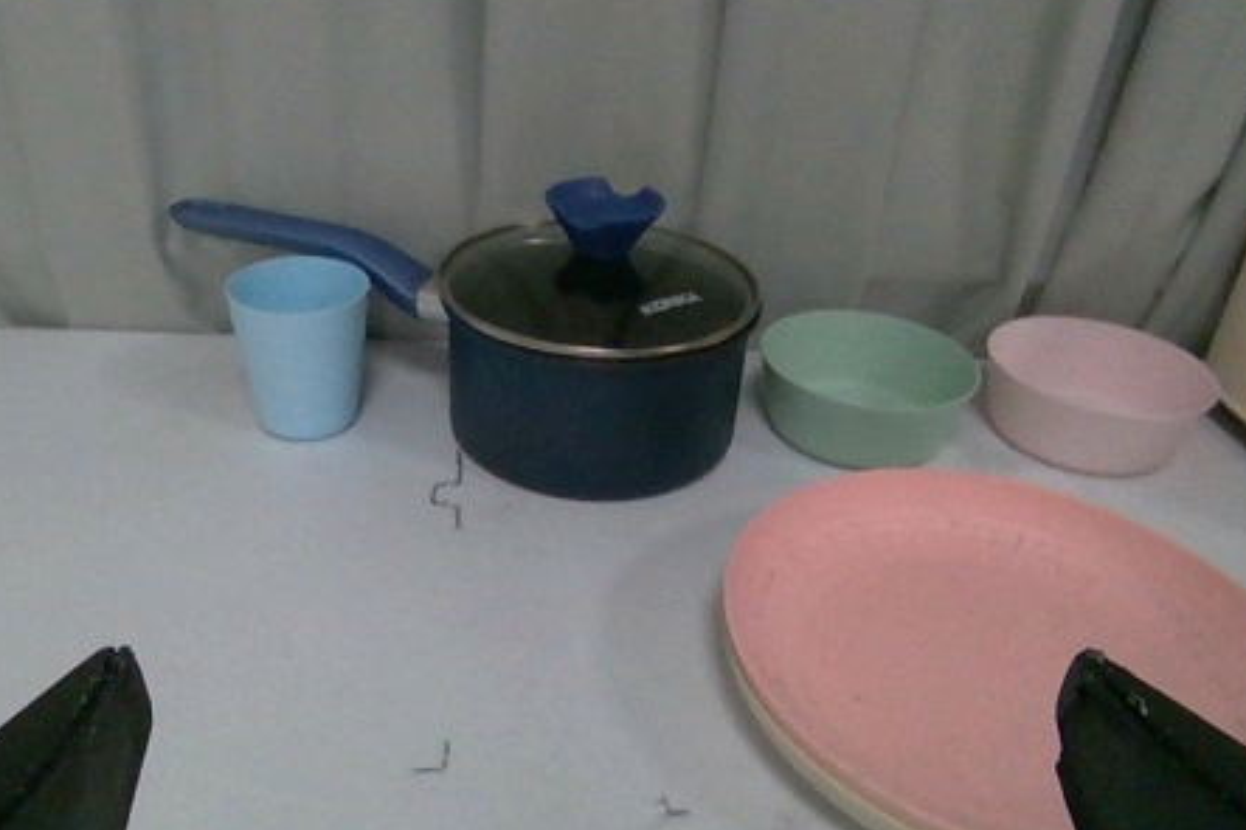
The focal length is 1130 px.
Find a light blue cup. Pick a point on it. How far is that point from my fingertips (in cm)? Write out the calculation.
Where the fingertips would meet: pixel (576, 661), depth ~ 10.2 cm
Light blue cup: pixel (293, 406), depth ~ 61.1 cm
Forward = object depth - fingertip depth = 61.1 - 10.2 = 50.9 cm
Right of the fingertips ~ -10.9 cm
Down from the fingertips ~ -3.1 cm
Straight-line distance = sqrt(forward**2 + right**2 + down**2) = sqrt(50.9**2 + (-10.9)**2 + (-3.1)**2) = 52.1 cm
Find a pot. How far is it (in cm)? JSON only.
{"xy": [555, 302], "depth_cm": 56.6}
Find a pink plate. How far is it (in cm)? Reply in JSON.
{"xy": [912, 606], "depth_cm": 49.2}
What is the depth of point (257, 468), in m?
0.602
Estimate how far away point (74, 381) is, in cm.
68.3
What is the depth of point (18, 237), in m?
0.688
